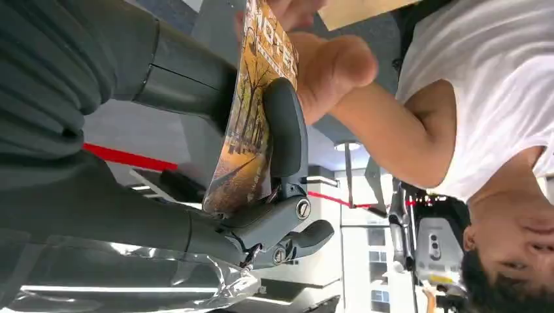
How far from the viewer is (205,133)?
42.22 inches

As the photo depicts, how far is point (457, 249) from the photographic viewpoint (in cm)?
143.3

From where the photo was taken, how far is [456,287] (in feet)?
4.657

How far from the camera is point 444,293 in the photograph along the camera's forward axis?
1.476 metres
